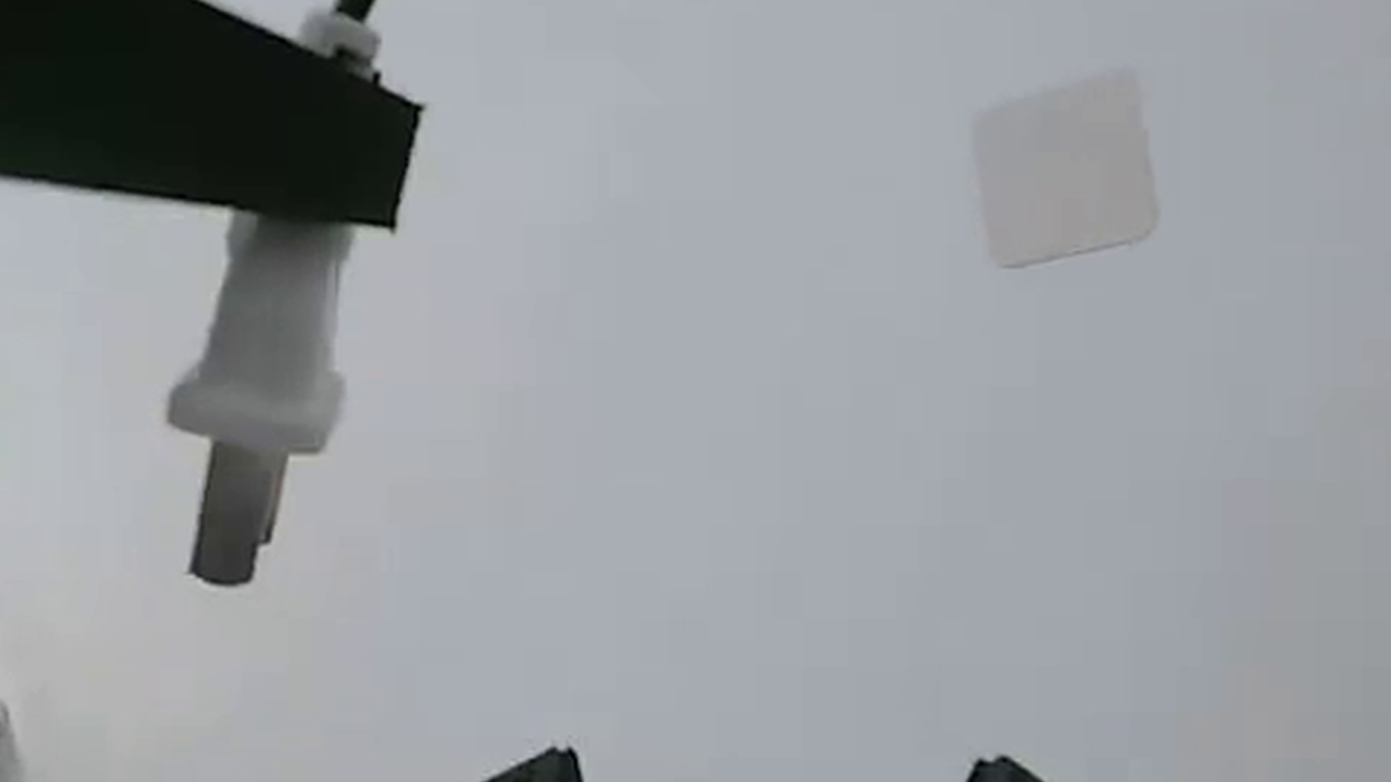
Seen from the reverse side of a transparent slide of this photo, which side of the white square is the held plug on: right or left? Right
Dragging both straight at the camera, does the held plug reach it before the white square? Yes
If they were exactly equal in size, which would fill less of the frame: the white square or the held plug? The white square
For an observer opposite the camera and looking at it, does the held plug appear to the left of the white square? No
